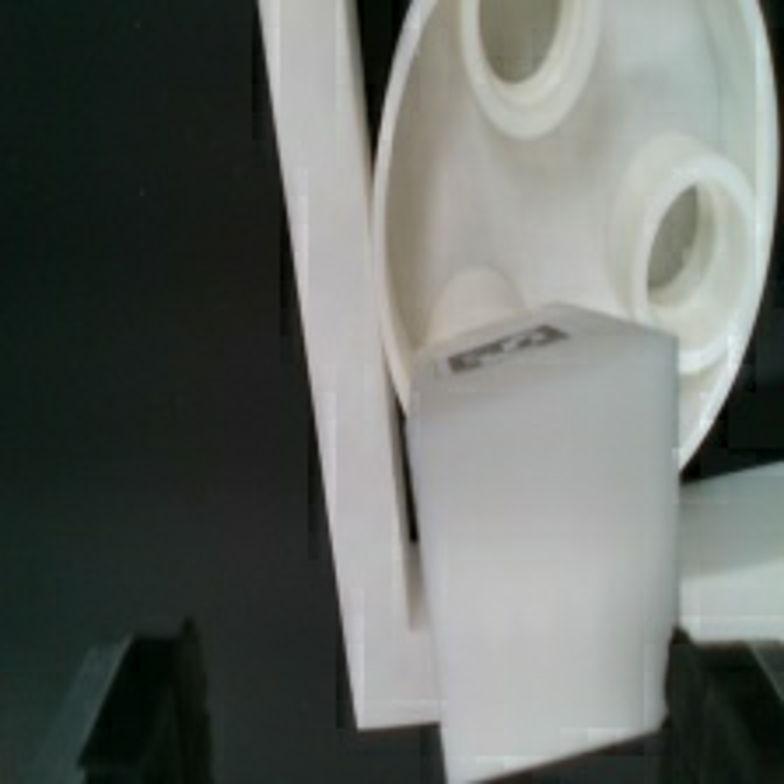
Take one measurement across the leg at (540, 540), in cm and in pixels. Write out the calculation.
True size ≈ 3.5 cm
Opposite edges: (424, 554), (675, 526)
Size in the image = √((675 − 424)² + (554 − 526)²) = 253 px
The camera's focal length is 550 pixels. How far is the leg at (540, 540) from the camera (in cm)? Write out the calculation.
Depth = focal length × true size ÷ size in the image = 550 × 3.5 ÷ 253 = 7.6 cm
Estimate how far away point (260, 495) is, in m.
0.190
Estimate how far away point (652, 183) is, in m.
0.148
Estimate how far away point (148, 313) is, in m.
0.177
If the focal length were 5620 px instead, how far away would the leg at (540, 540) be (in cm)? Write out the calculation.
Depth = focal length × true size ÷ size in the image = 5620 × 3.5 ÷ 253 = 77.7 cm
